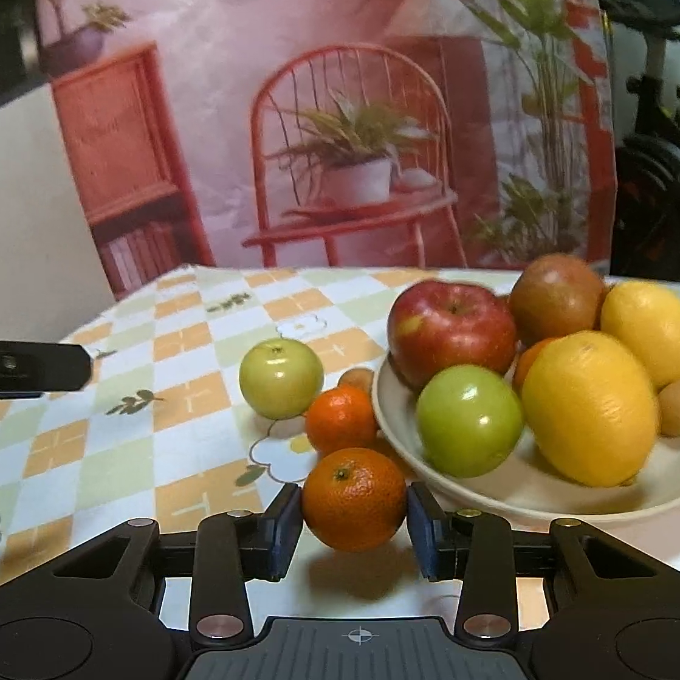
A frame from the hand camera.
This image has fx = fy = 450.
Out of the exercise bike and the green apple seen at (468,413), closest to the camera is the green apple.
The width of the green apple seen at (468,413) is 0.047 m.
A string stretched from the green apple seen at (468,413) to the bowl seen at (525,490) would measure 0.048 m.
